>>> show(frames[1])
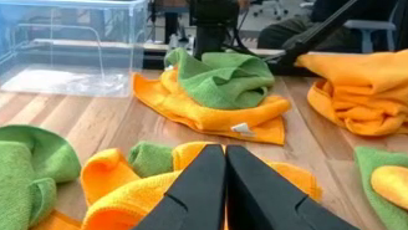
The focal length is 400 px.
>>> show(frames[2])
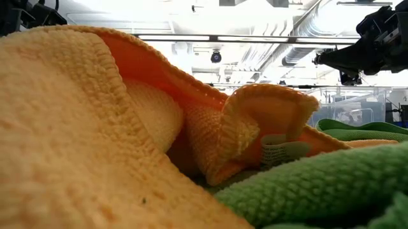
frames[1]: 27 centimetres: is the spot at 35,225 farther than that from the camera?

yes

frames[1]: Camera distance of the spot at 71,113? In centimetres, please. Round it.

Estimated at 56 centimetres.

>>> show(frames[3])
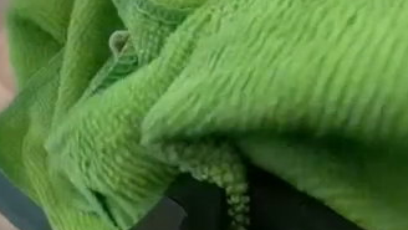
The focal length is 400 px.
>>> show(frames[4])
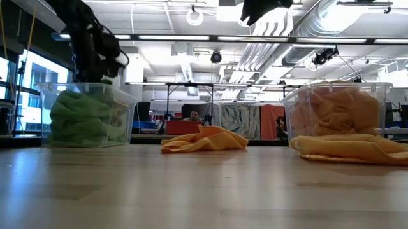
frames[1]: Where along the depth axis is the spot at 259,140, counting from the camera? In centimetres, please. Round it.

Maybe 51 centimetres.

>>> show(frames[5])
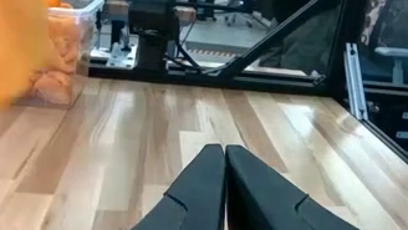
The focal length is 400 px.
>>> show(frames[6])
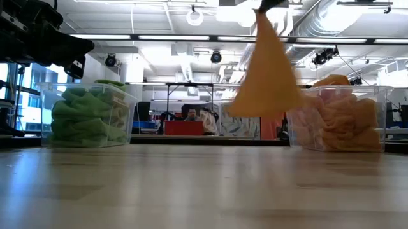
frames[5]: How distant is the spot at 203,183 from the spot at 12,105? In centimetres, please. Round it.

58 centimetres

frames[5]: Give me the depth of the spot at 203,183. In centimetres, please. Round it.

I'd say 8 centimetres.

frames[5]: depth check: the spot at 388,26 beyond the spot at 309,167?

yes

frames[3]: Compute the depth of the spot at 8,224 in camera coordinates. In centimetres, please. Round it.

About 22 centimetres.

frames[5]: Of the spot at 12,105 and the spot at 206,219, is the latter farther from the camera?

no

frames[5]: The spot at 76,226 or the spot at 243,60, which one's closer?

Closer: the spot at 76,226

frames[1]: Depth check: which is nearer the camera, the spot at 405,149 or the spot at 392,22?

Looks like the spot at 405,149.

